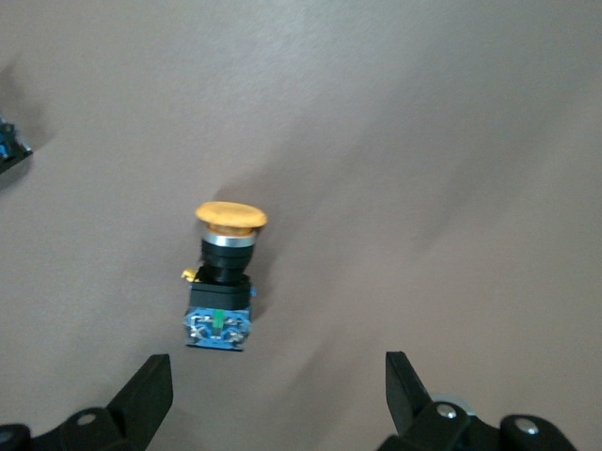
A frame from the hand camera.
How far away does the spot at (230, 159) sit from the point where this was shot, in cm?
21.3
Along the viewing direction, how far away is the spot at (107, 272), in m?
0.216
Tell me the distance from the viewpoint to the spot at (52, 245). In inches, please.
8.2
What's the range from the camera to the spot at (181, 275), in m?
0.222
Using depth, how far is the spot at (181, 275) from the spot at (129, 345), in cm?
5.6
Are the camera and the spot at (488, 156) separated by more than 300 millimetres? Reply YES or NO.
NO
